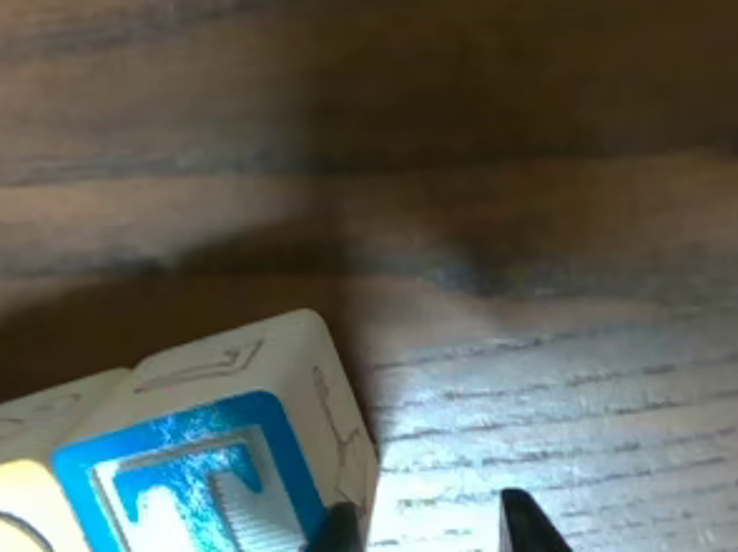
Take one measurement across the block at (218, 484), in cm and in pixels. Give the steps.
Real span ≈ 3.9 cm
Endpoints: (90, 546), (359, 416)
Apparent span = sqrt((359 - 90)^2 + (546 - 416)^2) = 299 px
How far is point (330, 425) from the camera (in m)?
0.108
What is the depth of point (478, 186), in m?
0.116
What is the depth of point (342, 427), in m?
0.114
